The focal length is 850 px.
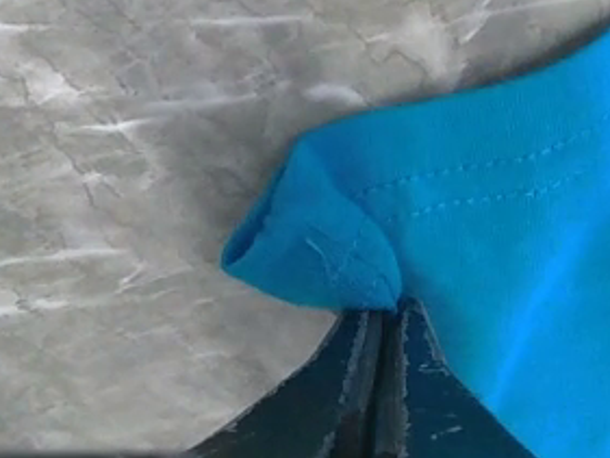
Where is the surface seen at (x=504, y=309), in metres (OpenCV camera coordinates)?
(0.036, 0.014, 0.150)

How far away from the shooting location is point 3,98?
12.3cm

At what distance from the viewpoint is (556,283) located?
0.15 metres

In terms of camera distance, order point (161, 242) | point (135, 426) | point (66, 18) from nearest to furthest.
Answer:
point (66, 18) → point (161, 242) → point (135, 426)

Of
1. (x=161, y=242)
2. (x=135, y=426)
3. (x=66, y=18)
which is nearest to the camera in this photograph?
(x=66, y=18)

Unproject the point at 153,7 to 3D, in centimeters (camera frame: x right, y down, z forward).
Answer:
(-2.0, -3.0, 11.8)

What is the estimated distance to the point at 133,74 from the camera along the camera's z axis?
0.12 m

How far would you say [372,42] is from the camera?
12.4 cm

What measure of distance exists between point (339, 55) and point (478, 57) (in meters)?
0.02

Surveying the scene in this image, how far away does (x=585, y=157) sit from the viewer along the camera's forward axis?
0.14 meters

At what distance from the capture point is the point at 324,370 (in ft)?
0.35

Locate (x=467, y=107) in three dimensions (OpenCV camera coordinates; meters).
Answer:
(0.025, -0.019, 0.129)

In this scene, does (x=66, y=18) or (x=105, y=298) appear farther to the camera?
(x=105, y=298)

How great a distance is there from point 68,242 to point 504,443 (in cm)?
8.2

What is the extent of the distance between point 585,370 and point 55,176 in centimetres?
10.4

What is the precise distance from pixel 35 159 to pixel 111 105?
0.01 m

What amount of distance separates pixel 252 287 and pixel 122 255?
0.86 inches

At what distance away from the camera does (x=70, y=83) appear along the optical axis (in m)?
0.12

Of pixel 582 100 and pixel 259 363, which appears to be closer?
pixel 582 100

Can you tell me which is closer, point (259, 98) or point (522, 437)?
point (259, 98)

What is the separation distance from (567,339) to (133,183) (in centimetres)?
8.5

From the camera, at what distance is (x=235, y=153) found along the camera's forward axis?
0.432 ft

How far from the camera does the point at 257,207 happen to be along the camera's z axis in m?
0.14
